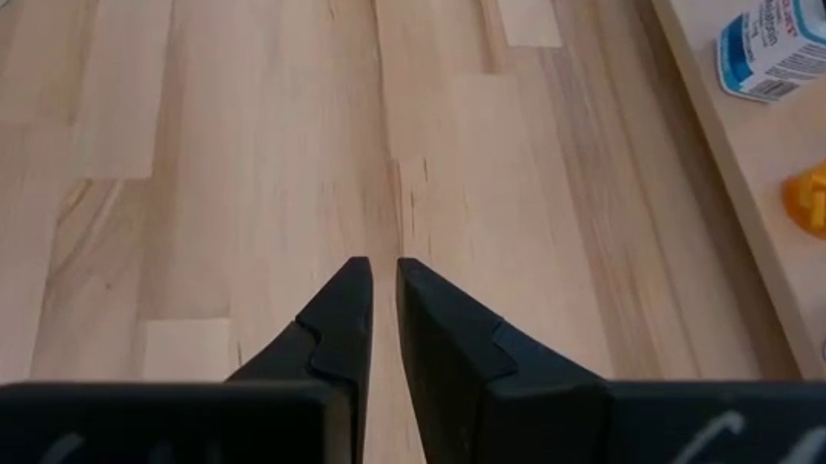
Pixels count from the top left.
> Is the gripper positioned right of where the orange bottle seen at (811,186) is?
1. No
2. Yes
1. No
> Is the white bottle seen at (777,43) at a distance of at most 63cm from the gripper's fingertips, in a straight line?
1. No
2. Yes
2. Yes
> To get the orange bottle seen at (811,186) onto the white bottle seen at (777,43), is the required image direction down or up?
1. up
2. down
1. up
